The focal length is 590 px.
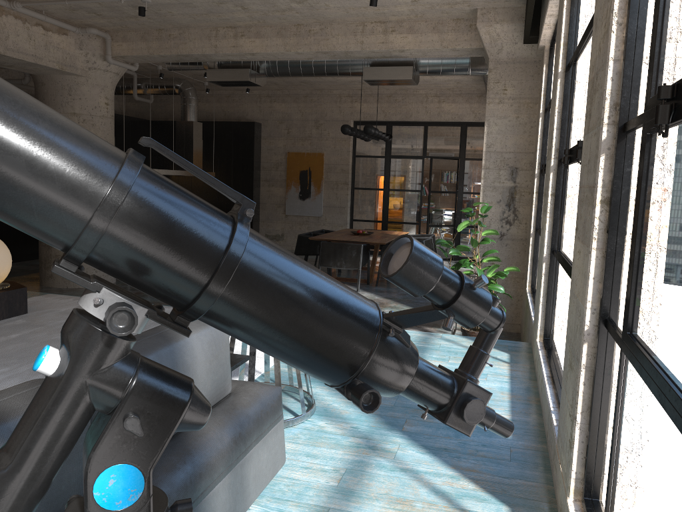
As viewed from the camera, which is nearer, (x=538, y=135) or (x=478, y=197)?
(x=538, y=135)

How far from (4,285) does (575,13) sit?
4892 millimetres

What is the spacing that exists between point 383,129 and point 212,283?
13.6 m

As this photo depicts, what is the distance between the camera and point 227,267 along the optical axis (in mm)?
496

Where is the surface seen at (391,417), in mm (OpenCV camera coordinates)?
(272, 859, 3155)

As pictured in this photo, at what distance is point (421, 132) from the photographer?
13.5 metres

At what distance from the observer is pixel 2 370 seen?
364cm

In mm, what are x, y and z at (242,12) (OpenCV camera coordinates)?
(-1178, -2919, 7082)

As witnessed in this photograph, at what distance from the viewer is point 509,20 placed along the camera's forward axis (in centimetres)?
646

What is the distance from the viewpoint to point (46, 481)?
1.60ft

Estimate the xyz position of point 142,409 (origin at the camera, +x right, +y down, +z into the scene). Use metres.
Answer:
(-0.17, 0.13, 0.51)

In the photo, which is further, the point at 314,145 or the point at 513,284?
the point at 314,145

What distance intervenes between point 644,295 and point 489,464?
4.75ft

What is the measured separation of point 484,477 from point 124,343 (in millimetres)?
2355

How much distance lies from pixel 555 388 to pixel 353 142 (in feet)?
37.2

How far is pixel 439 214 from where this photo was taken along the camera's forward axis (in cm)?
1326

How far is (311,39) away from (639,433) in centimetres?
693

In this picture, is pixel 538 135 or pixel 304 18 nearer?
pixel 538 135

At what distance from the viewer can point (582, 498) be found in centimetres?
203

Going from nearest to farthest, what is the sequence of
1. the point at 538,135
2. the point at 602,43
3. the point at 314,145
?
the point at 602,43
the point at 538,135
the point at 314,145

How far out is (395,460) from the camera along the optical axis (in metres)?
2.66

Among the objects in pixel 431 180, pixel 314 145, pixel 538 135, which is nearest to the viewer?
pixel 538 135

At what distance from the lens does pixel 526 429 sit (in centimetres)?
307
